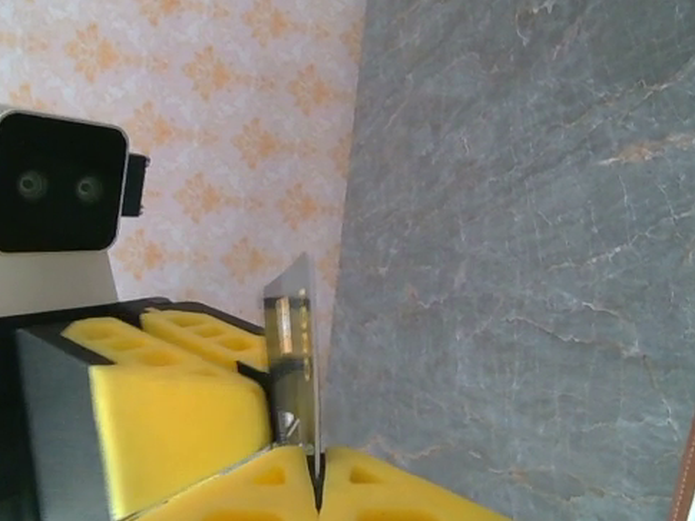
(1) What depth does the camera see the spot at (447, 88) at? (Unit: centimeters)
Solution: approx. 45.8 centimeters
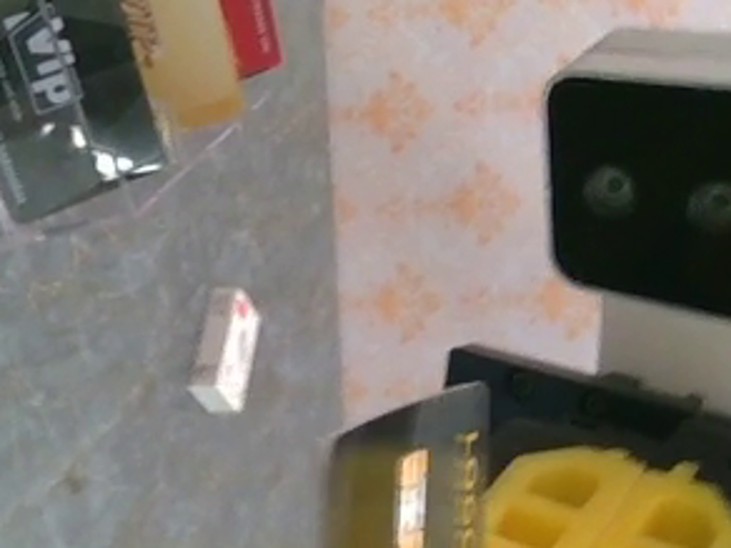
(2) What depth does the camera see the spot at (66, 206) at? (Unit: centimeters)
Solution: approx. 32.8 centimeters
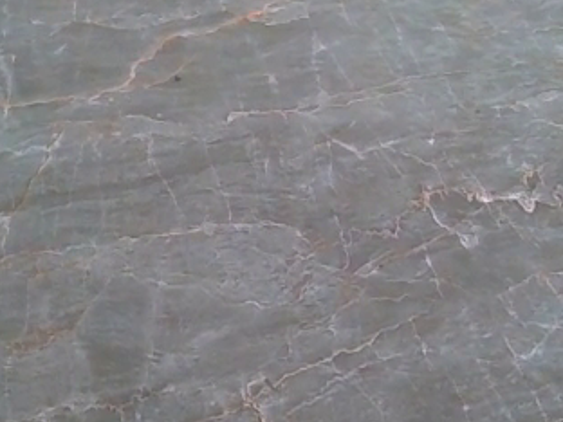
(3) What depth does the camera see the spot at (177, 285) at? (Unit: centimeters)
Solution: approx. 21.7 centimeters
